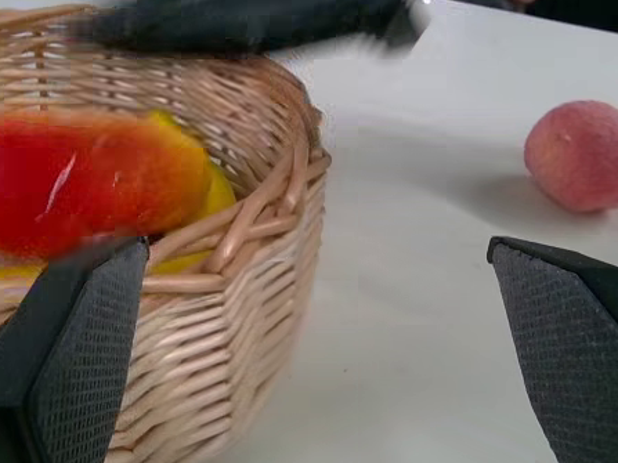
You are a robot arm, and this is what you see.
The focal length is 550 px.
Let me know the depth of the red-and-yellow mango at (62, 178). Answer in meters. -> It's about 0.170 m away.
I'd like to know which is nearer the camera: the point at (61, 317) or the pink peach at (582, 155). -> The point at (61, 317), it seems.
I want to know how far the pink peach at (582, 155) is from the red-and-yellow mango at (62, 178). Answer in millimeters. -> Roughly 265 mm.
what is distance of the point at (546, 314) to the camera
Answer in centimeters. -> I'd say 8.8 cm.
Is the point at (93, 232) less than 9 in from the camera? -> yep
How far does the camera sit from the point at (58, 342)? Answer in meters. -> Somewhere near 0.064 m.
